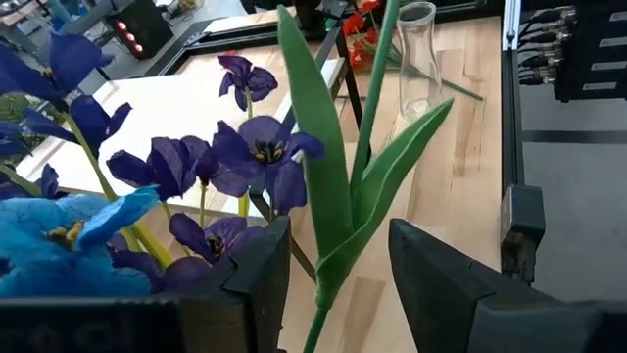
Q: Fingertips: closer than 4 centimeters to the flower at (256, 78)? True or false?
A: false
